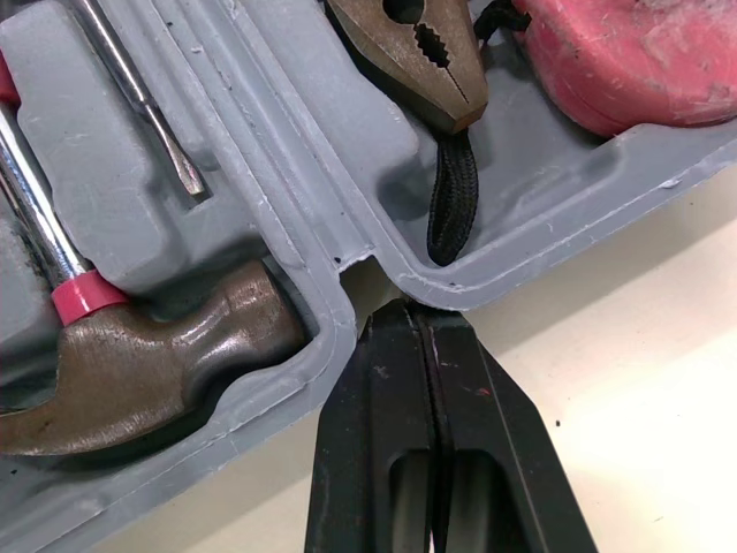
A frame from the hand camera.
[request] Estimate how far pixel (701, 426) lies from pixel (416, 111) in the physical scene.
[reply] Approximately 9.5 cm.
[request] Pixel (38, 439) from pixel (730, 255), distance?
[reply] Somewhere around 15.0 cm.
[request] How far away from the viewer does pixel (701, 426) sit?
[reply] Estimated at 9.9 cm.
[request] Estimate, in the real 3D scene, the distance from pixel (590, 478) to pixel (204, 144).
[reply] The distance is about 11.1 cm.
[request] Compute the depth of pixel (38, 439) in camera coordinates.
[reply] Approximately 8.6 cm.
